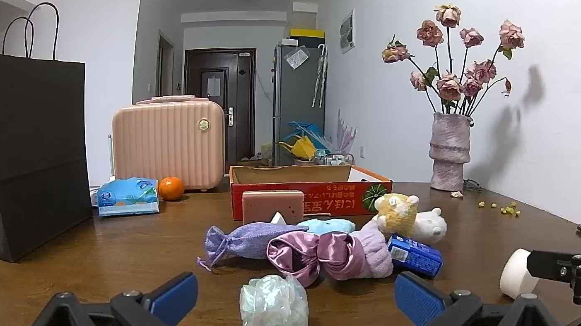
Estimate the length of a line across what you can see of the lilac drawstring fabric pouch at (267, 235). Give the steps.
Actual size ≈ 13.3 cm
Edge pixels: (205, 250), (307, 227)
Size in the image = √((307 - 205)² + (250 - 227)²) = 105 px
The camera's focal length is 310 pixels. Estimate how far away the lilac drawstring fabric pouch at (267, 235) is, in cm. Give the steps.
Depth = focal length × actual size / size in the image = 310 × 13.3 / 105 = 39.3 cm
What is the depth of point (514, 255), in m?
0.291
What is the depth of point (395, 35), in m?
1.569
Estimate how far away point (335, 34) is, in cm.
274.2
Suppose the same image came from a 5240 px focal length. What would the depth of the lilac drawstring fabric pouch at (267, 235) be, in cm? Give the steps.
Depth = focal length × actual size / size in the image = 5240 × 13.3 / 105 = 663.7 cm
